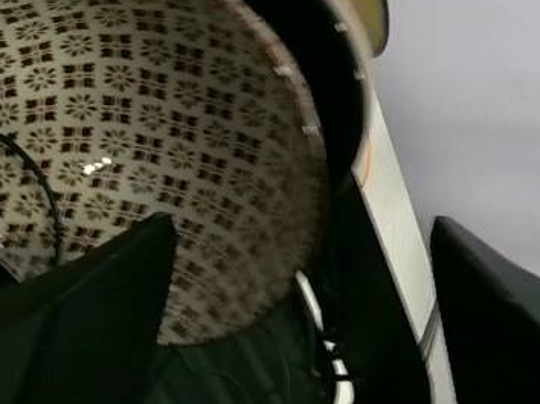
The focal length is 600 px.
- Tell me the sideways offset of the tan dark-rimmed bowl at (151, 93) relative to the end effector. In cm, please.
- left 5.4 centimeters
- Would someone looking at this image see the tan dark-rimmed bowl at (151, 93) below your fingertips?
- no
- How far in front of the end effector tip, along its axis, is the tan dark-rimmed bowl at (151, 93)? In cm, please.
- approx. 6.3 centimeters
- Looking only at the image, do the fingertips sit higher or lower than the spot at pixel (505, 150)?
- lower
